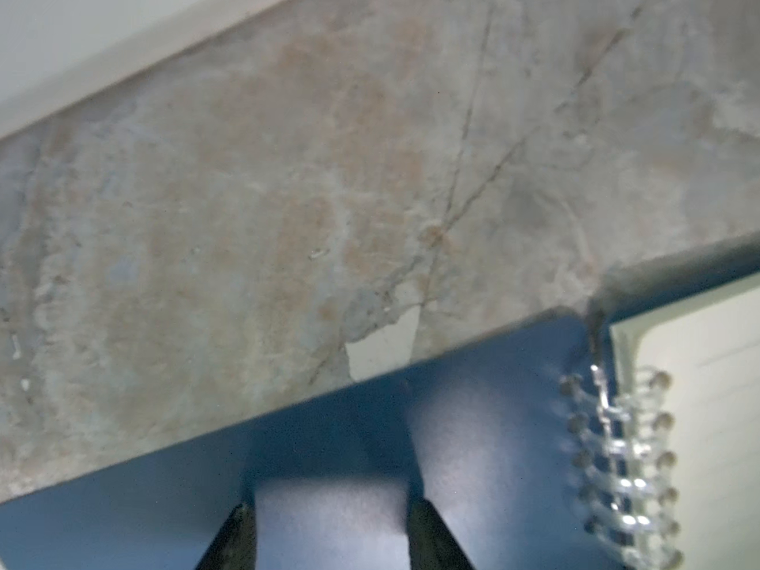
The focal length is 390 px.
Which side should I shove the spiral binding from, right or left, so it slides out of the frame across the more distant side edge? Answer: right
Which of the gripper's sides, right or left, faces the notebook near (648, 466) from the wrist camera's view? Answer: right
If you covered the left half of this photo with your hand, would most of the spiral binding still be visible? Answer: yes
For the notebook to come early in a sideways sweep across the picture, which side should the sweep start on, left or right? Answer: right
